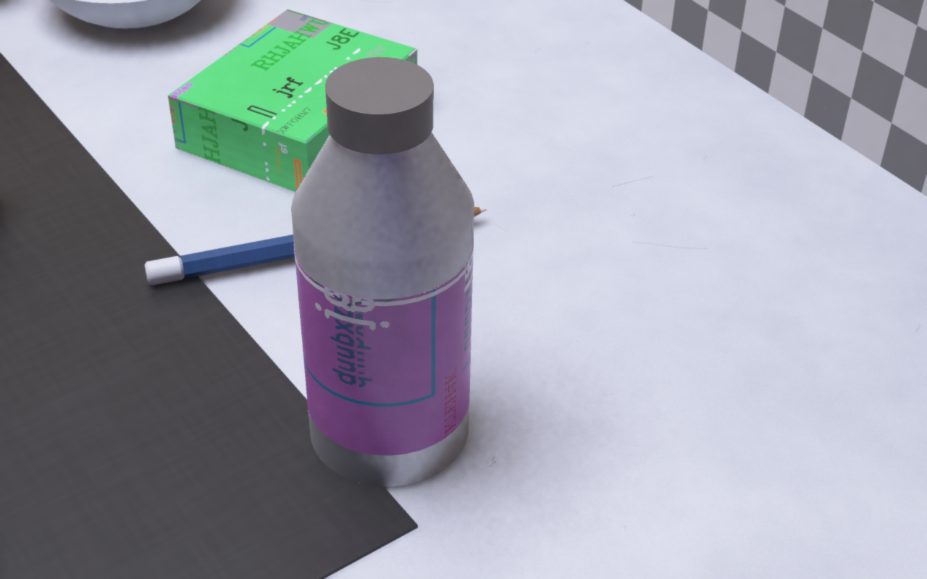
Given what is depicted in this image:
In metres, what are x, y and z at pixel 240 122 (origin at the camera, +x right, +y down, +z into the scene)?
(-0.093, -0.069, 0.554)

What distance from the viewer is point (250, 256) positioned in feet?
1.695

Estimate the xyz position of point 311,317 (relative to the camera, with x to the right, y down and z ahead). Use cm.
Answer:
(-4.6, 0.8, 40.3)

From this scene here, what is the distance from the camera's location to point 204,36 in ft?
2.167

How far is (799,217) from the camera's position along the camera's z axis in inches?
21.83

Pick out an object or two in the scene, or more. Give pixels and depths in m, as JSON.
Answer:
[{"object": "bottle", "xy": [384, 281], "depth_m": 0.380}]

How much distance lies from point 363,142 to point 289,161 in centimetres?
19.3

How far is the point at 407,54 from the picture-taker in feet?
1.951

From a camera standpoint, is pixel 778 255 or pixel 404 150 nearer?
pixel 404 150

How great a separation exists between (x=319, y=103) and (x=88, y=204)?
0.341 ft

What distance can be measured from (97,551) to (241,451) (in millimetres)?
58

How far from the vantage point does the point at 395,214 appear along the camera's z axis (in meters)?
0.373

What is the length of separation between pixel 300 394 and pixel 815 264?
211 mm

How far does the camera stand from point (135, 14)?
637 millimetres

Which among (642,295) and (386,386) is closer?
(386,386)

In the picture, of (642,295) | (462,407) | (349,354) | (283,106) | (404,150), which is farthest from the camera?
(283,106)

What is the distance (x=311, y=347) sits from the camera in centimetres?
41.3

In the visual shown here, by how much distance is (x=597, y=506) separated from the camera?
17.08 inches
